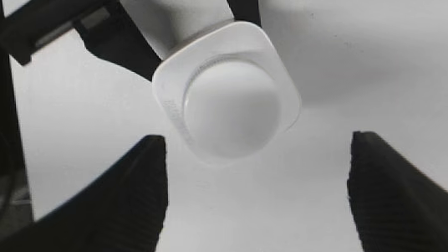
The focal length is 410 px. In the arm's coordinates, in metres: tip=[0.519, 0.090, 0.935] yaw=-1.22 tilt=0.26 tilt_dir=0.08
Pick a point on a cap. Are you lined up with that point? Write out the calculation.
Cap: pixel (231, 105)
Where the gripper would land: (252, 126)
Error right in the picture ≈ -0.007 m
Error up in the picture ≈ 0.009 m
Picture right, in the arm's axes = (cos(yaw), sin(yaw)) = (cos(-1.22), sin(-1.22)) = (0.344, -0.939)
Picture up, in the arm's axes = (-sin(yaw), cos(yaw)) = (0.939, 0.344)
Move = error right * picture right + error up * picture up = -0.007 * (0.344, -0.939) + 0.009 * (0.939, 0.344) = (0.006, 0.010) m
Target = tip + move = (0.519, 0.090) + (0.006, 0.010) = (0.525, 0.100) m
Length of the move = sqrt(0.006^2 + 0.010^2) = 0.012 m
Lined up (within 0.02 m)? 0.012 < 0.02, so yes
